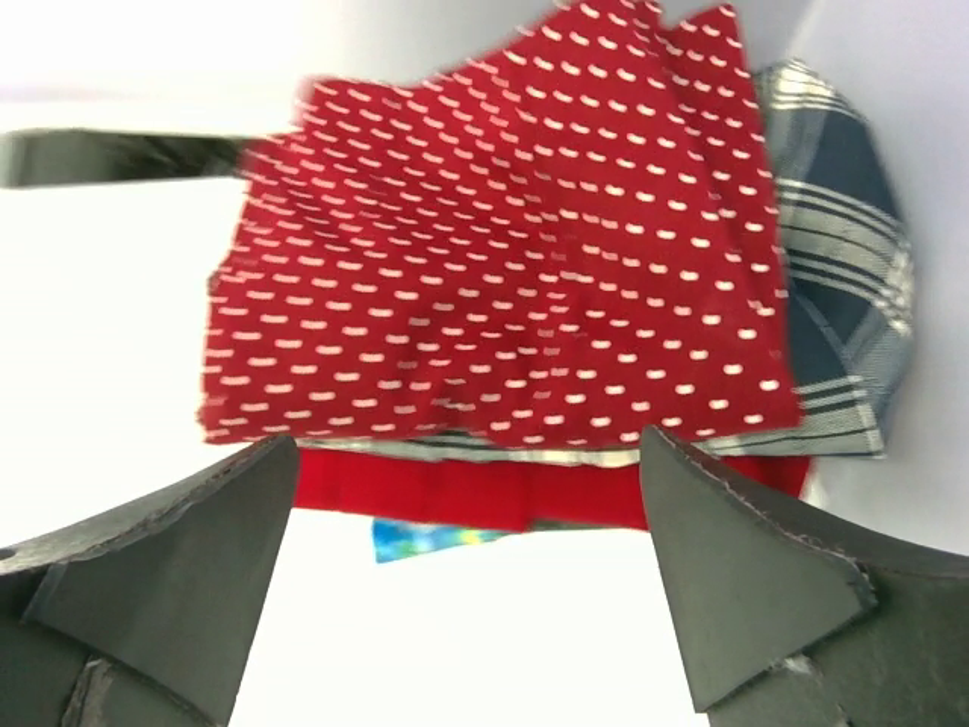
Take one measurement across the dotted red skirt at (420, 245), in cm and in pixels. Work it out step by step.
Physical size ≈ 22.1 cm
Opposite edges: (219, 269), (775, 203)
Size in the image = √((775 − 219)² + (269 − 203)²) = 560 px
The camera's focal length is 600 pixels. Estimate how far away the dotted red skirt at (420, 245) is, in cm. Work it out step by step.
Depth = focal length × physical size ÷ size in the image = 600 × 22.1 ÷ 560 = 23.7 cm
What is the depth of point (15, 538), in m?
0.41
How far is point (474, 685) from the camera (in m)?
0.36
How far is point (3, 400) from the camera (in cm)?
44.3
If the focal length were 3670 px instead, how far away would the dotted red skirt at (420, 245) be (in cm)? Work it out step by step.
Depth = focal length × physical size ÷ size in the image = 3670 × 22.1 ÷ 560 = 144.8 cm
